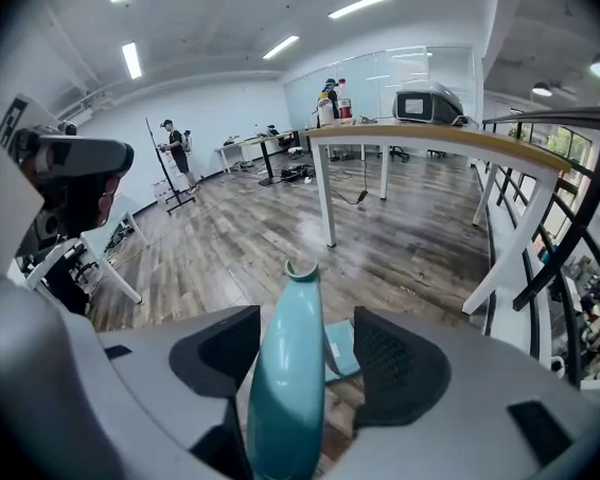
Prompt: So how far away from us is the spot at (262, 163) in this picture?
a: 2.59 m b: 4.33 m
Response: b

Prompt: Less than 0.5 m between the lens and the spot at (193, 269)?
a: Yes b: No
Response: b

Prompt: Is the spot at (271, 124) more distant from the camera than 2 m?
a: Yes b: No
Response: a

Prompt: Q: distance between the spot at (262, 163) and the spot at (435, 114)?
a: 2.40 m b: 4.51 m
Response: b

